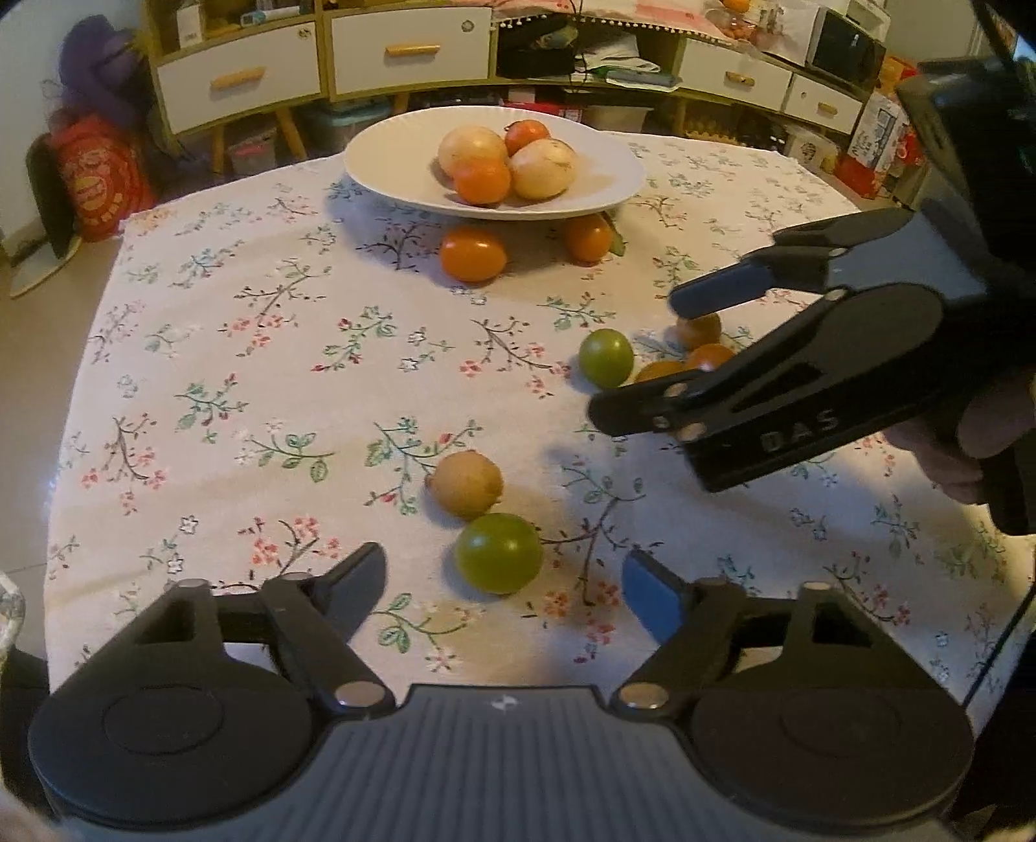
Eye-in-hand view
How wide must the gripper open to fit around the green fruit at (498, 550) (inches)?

Best guess: 1.1 inches.

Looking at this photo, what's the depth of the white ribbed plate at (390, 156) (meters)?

The white ribbed plate at (390, 156) sits about 0.299 meters away.

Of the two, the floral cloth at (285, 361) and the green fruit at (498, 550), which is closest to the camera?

The closer one is the green fruit.

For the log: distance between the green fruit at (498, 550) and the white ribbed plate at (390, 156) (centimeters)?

~29.5 centimeters

